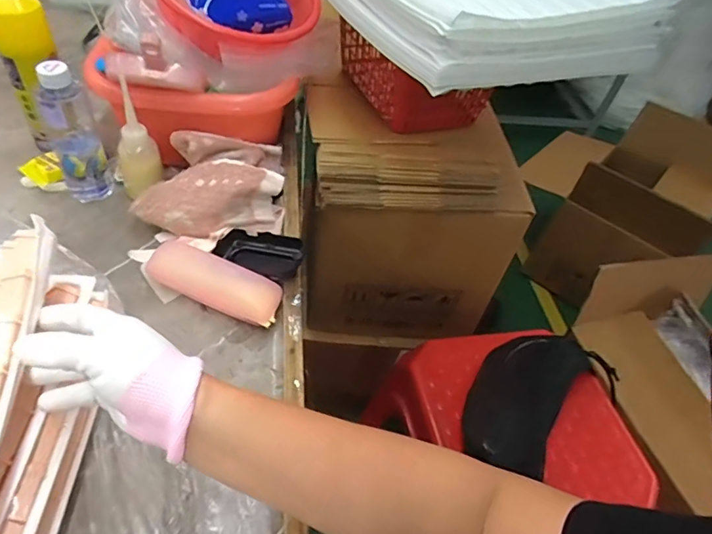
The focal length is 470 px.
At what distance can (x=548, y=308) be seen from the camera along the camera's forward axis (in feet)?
4.41

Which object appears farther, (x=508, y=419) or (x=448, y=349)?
(x=448, y=349)

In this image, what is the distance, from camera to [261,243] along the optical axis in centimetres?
56.5

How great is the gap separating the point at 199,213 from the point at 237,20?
26.3cm

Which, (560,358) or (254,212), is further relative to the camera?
(560,358)

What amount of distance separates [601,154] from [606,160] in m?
0.03

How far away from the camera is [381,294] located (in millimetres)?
820

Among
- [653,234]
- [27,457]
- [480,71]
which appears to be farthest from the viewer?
[653,234]

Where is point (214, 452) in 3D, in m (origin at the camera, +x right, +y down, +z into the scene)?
(-0.088, 0.115, 0.296)

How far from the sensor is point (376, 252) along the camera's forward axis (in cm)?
73.4

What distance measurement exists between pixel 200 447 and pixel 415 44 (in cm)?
41.6

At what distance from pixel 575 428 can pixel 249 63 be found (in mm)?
677

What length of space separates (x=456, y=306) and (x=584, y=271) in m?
0.66

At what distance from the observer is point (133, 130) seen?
22.33 inches

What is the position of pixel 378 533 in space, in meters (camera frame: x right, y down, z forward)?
(0.014, 0.172, 0.318)

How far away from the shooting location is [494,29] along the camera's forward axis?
45.0 cm

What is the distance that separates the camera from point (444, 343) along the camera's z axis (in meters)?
0.76

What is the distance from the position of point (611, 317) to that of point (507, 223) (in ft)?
1.54

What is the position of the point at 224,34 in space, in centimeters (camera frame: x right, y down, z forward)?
(-16.1, -28.6, 55.9)

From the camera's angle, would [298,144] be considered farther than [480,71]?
Yes

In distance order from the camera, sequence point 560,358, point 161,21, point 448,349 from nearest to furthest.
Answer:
point 161,21 → point 560,358 → point 448,349

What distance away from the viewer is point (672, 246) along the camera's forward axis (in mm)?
1220

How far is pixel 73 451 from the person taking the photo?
1.239 ft
